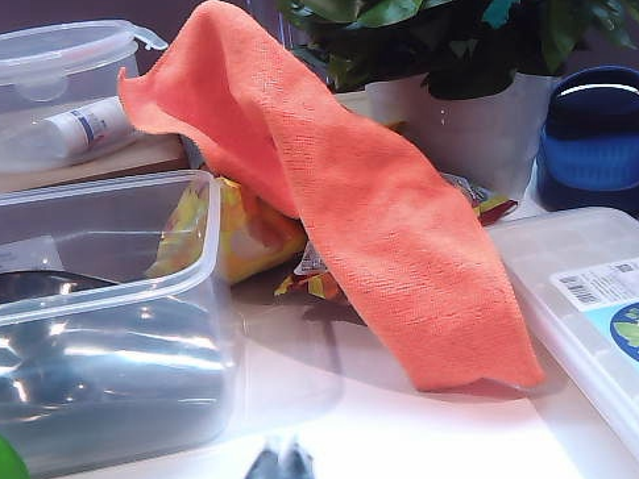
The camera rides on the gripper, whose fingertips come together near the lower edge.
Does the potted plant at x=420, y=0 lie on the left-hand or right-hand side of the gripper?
right

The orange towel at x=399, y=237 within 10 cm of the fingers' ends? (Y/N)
N

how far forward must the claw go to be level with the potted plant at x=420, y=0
27.2 cm

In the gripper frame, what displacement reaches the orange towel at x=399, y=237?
right 4.1 cm, down 9.5 cm and forward 21.7 cm

